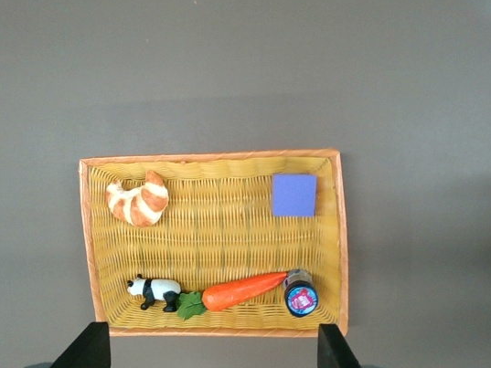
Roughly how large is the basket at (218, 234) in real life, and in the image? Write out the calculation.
True span ~ 39.7 cm
Edges: (86, 251), (345, 241)
Span in pixels = sqrt((345 - 86)**2 + (251 - 241)**2) = 259 px
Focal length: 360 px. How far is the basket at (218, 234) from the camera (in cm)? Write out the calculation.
Distance = focal length * true span / span in pixels = 360 * 39.7 / 259 = 55.2 cm
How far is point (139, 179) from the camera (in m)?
0.59
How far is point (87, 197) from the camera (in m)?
0.55
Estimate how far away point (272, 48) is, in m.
0.56
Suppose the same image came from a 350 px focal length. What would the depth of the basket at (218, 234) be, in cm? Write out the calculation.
Distance = focal length * true span / span in pixels = 350 * 39.7 / 259 = 53.6 cm
